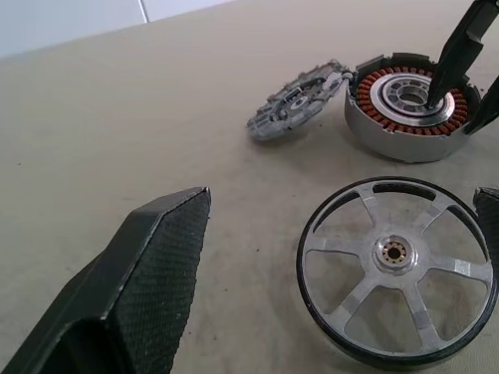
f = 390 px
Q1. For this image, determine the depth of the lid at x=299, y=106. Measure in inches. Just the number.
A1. 11.0

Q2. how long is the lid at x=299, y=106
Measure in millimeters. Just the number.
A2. 86

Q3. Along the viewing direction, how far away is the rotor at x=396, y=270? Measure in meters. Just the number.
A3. 0.174

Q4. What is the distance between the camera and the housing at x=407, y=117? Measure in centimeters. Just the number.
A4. 26.6

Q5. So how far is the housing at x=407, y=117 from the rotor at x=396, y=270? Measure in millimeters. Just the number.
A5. 125

